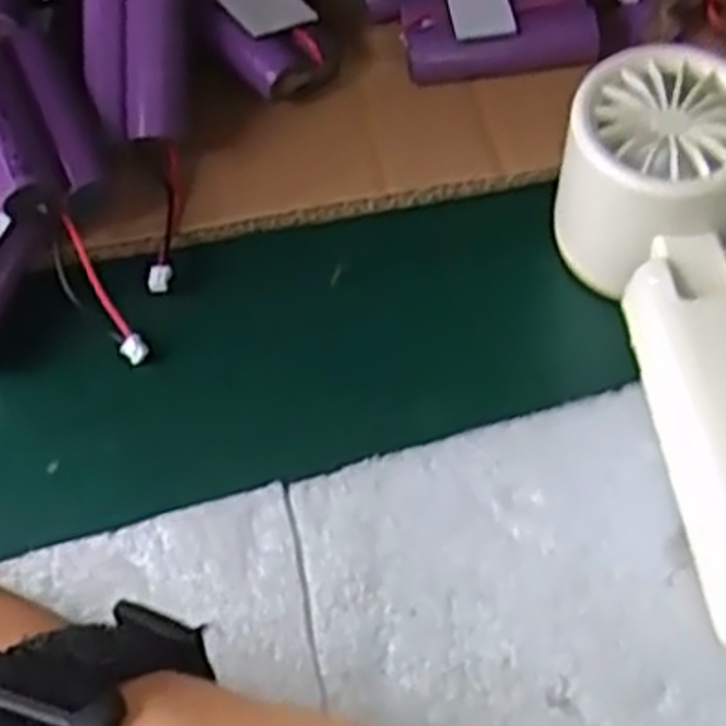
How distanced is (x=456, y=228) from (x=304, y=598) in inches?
5.35

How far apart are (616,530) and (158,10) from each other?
0.751ft

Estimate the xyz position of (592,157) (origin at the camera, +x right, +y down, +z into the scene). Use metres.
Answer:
(0.064, -0.057, 0.314)

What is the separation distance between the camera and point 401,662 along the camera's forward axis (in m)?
0.274

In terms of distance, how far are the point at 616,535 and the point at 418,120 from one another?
17.9cm

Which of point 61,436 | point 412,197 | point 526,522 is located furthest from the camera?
point 412,197

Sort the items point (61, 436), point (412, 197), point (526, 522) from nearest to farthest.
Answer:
point (526, 522) → point (61, 436) → point (412, 197)

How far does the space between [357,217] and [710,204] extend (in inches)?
4.64

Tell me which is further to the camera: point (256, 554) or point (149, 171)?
point (149, 171)

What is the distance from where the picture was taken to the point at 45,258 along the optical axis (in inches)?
14.61

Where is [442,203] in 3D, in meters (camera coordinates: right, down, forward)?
(0.026, -0.052, 0.374)

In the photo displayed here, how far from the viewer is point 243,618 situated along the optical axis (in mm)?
284

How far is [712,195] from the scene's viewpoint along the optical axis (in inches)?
11.90

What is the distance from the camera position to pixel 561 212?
13.37 inches

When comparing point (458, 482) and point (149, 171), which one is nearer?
point (458, 482)

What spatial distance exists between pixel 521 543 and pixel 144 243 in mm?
162

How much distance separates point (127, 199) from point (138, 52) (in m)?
0.056

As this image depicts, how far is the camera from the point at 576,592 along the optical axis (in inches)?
11.02

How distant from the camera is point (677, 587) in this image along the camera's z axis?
10.88 inches

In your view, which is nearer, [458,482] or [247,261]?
[458,482]

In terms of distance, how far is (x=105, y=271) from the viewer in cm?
36.6

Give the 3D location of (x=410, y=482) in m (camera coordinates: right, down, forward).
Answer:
(0.013, 0.031, 0.302)

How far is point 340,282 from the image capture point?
14.04 inches
